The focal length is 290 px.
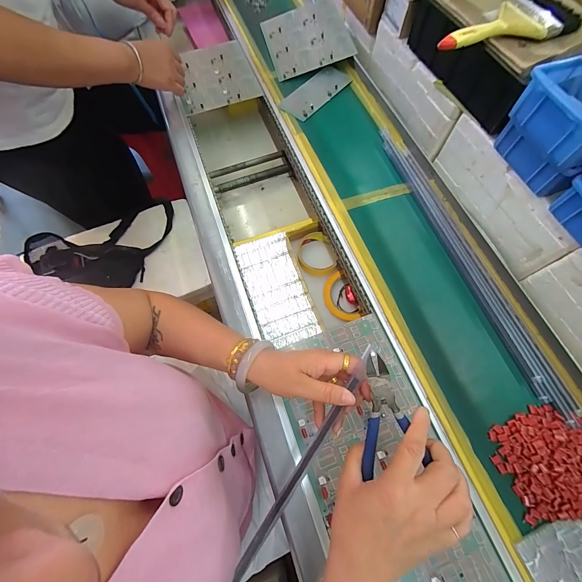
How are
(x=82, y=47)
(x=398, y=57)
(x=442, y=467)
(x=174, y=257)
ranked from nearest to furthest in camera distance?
(x=442, y=467), (x=82, y=47), (x=398, y=57), (x=174, y=257)

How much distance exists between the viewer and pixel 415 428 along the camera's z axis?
25.3cm

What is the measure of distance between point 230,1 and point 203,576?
1144 mm

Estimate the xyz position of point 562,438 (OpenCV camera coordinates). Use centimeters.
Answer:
(35.1, 19.1, 37.7)

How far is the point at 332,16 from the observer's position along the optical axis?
0.668m

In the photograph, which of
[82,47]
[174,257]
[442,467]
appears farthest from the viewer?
[174,257]

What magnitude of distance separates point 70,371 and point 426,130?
27.16 inches

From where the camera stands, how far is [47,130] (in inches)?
21.64

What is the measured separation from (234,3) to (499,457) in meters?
1.141

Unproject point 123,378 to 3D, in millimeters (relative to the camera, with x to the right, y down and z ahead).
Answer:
(-142, 75, 248)

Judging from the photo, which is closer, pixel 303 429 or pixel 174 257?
pixel 303 429

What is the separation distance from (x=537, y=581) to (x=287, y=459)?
0.987ft

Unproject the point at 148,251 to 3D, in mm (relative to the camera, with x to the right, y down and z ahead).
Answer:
(-363, -100, 745)

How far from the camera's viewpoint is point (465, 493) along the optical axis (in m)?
0.232

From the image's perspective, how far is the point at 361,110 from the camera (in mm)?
618

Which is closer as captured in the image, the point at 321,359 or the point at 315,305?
the point at 321,359

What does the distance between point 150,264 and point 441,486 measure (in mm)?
725

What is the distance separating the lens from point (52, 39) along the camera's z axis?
16.03 inches

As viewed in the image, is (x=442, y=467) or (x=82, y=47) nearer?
(x=442, y=467)

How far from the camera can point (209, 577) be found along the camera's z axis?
0.769 ft

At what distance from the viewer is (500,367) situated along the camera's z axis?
1.374 ft

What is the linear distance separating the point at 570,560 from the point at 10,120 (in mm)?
1024

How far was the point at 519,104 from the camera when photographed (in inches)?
16.07
